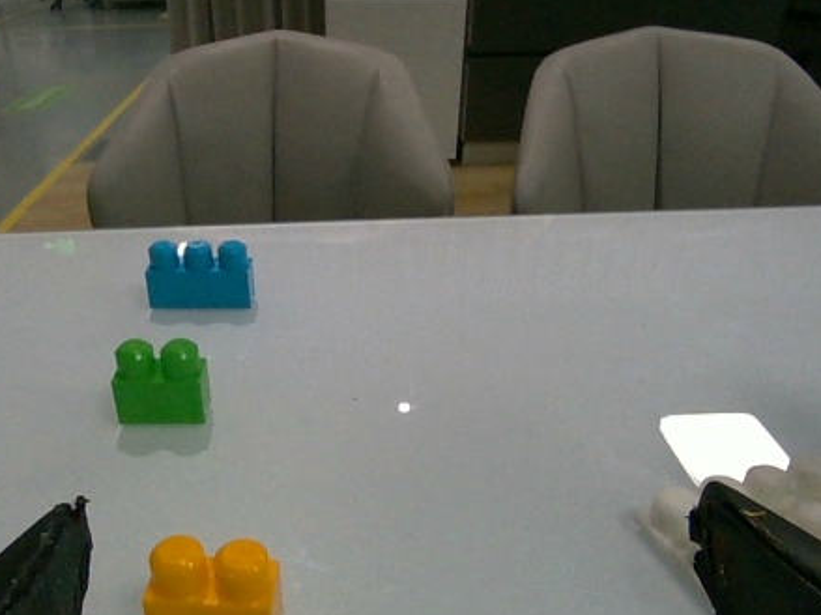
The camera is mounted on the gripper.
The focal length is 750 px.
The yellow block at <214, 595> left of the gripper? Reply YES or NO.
YES
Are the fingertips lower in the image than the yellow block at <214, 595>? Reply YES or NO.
NO
